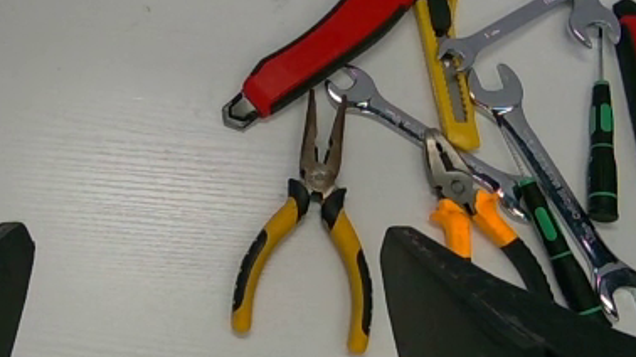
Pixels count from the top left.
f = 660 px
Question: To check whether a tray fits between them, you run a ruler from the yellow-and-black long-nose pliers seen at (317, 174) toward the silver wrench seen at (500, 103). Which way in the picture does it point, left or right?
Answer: Right

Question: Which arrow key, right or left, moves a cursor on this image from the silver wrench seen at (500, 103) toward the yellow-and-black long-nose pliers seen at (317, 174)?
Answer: Left

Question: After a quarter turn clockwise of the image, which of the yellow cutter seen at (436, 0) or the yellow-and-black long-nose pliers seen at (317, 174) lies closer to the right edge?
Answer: The yellow cutter

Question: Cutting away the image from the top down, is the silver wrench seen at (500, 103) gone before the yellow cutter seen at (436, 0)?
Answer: No

